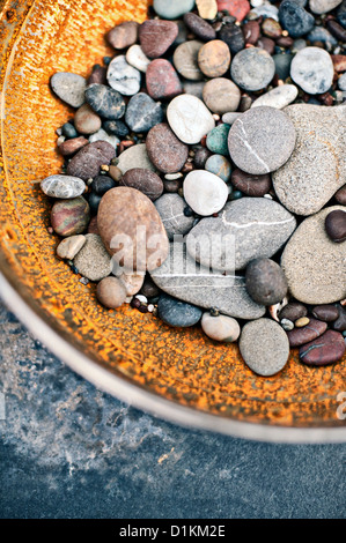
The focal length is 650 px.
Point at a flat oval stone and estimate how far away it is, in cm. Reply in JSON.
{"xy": [240, 233], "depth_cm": 44.8}
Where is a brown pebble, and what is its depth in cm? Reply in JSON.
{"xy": [166, 149], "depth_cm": 46.2}
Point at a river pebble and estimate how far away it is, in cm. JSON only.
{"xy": [264, 347], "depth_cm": 43.4}
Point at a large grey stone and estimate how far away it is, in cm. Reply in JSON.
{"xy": [205, 285], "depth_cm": 44.8}
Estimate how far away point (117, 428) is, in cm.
39.6
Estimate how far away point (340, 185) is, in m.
0.456
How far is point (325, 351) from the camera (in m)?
0.434
